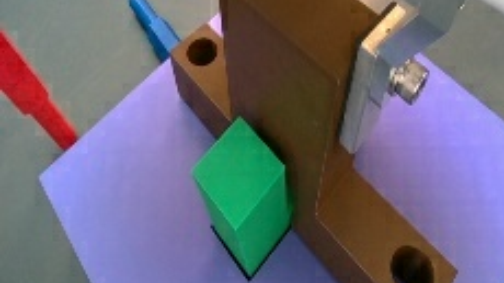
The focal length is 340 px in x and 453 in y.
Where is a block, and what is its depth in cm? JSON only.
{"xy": [242, 185], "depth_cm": 15.0}
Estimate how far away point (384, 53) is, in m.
0.106
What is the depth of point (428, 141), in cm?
21.5
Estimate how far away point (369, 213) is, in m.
0.177
